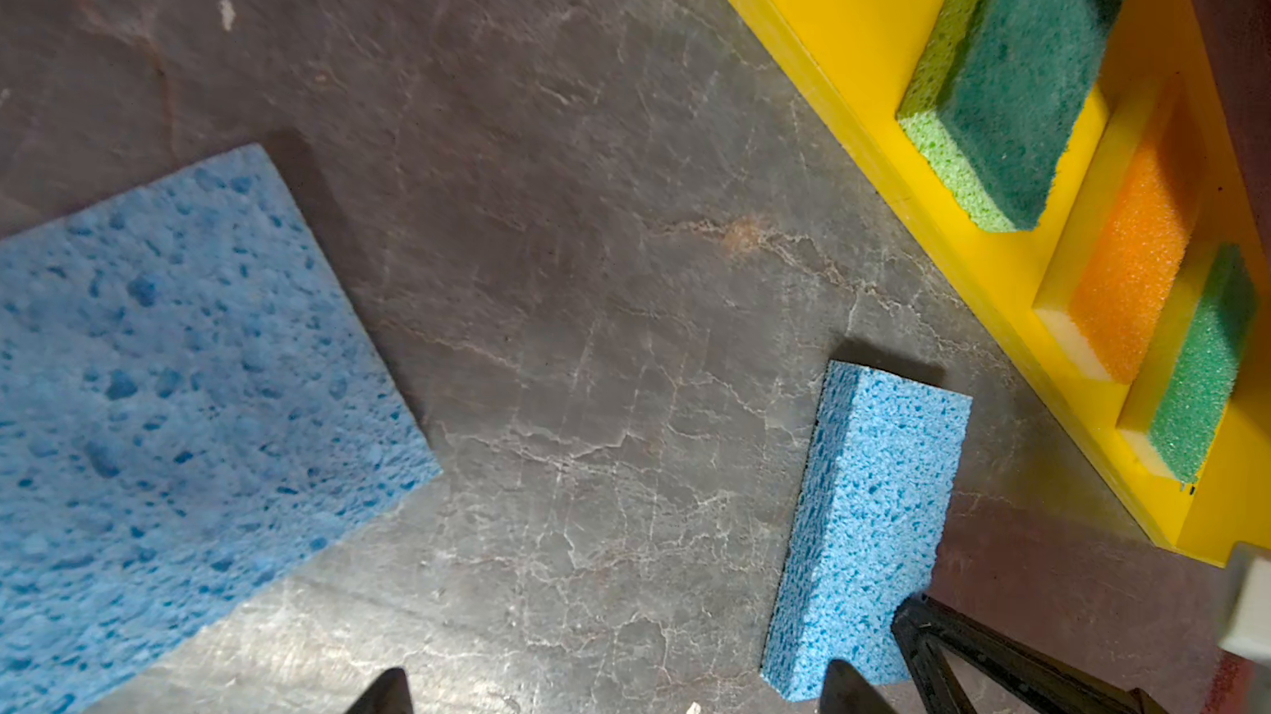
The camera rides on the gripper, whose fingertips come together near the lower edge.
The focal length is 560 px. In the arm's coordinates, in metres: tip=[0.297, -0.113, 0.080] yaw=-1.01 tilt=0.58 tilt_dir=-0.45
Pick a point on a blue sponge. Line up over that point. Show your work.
Blue sponge: pixel (121, 414)
Where the gripper would land: (486, 533)
Offset right in the picture ≈ -0.071 m
Offset up in the picture ≈ 0.042 m
Picture right, in the arm's axes = (cos(yaw), sin(yaw)) = (cos(-1.01), sin(-1.01)) = (0.532, -0.847)
Picture up, in the arm's axes = (-sin(yaw), cos(yaw)) = (0.847, 0.532)
Move = offset right * picture right + offset up * picture up = -0.071 * (0.532, -0.847) + 0.042 * (0.847, 0.532) = (-0.002, 0.082) m
New position = tip + move = (0.297, -0.113) + (-0.002, 0.082) = (0.295, -0.031) m
Length of the move = sqrt((-0.002)^2 + 0.082^2) = 0.082 m
Lined up before moving (within 0.02 m)? 0.082 >= 0.02, so no
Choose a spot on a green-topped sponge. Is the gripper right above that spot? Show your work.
Green-topped sponge: pixel (1013, 56)
Where the gripper would land: (486, 533)
Offset right in the picture ≈ 0.175 m
Offset up in the picture ≈ 0.134 m
Picture right, in the arm's axes = (cos(yaw), sin(yaw)) = (cos(-1.01), sin(-1.01)) = (0.532, -0.847)
Picture up, in the arm's axes = (-sin(yaw), cos(yaw)) = (0.847, 0.532)
Move = offset right * picture right + offset up * picture up = 0.175 * (0.532, -0.847) + 0.134 * (0.847, 0.532) = (0.207, -0.077) m
New position = tip + move = (0.297, -0.113) + (0.207, -0.077) = (0.504, -0.190) m
Length of the move = sqrt(0.207^2 + (-0.077)^2) = 0.221 m
Lined up (within 0.02 m)? 0.221 >= 0.02, so no
